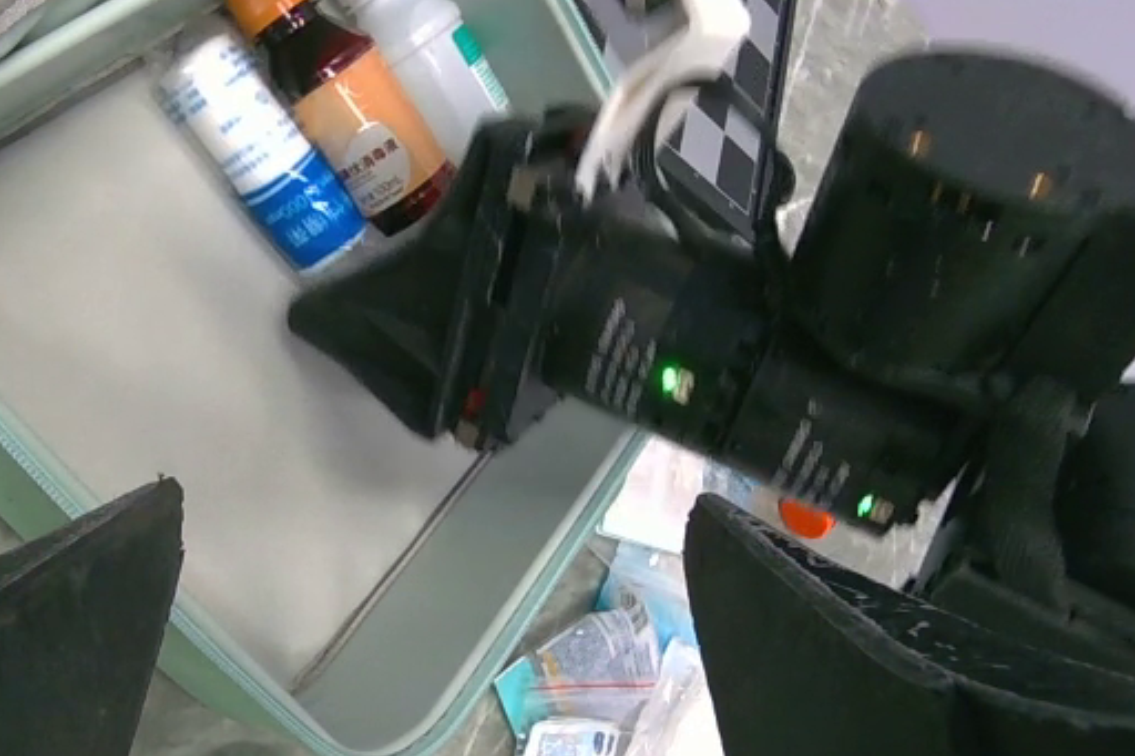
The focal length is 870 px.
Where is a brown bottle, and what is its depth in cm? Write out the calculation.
Pixel: (358, 114)
Edges: (297, 121), (384, 64)
Apparent span = sqrt((384 - 297)^2 + (121 - 64)^2) = 104 px
True span ≈ 3.8 cm
Distance = focal length * true span / apparent span = 870 * 3.8 / 104 = 31.8 cm
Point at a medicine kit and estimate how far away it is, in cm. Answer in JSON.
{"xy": [41, 273], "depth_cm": 27.2}
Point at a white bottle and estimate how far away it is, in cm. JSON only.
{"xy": [411, 21], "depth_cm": 32.3}
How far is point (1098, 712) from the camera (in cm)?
5.4
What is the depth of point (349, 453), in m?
0.34
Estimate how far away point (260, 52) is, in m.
0.30
